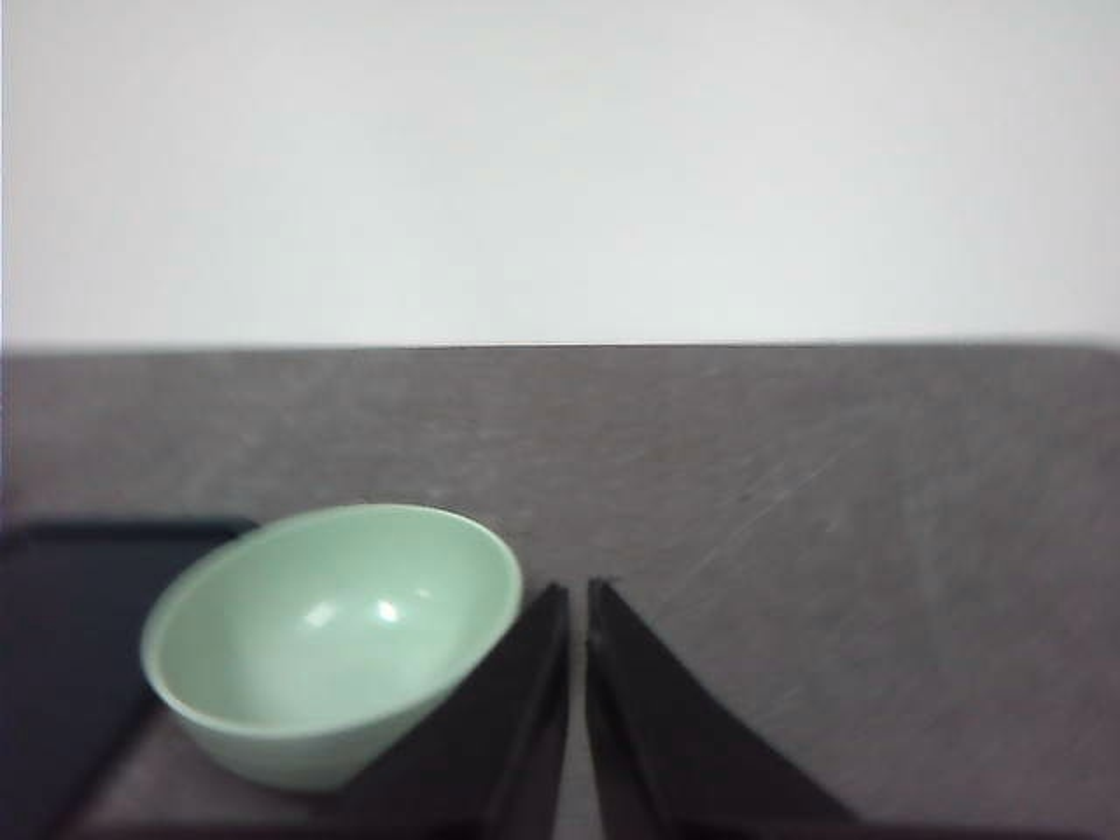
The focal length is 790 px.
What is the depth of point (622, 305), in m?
0.727
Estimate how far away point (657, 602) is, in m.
0.383
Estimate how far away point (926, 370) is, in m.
0.666
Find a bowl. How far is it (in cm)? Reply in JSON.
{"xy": [317, 634], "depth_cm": 36.5}
